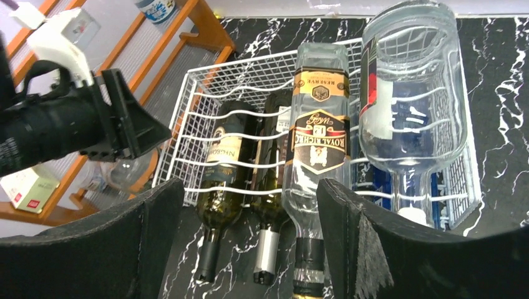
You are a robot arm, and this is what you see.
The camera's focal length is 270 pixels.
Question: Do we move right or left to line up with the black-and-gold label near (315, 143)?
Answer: Right.

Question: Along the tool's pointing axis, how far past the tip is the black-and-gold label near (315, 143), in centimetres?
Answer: About 9.9 cm.

